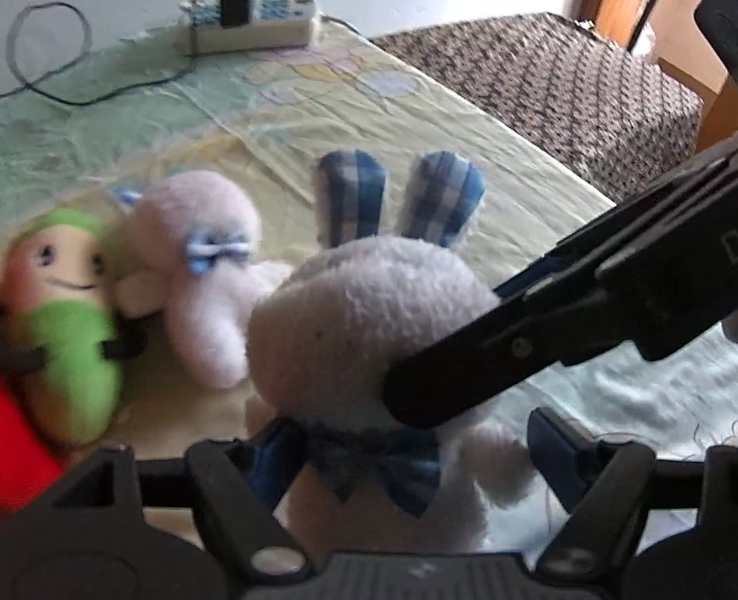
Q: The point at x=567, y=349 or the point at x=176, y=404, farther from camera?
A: The point at x=176, y=404
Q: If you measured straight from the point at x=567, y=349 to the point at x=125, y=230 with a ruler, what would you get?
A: 24.6 centimetres
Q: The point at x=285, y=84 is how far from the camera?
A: 46.2 centimetres
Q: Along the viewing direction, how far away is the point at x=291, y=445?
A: 11.9 centimetres
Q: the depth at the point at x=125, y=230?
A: 25.7 centimetres
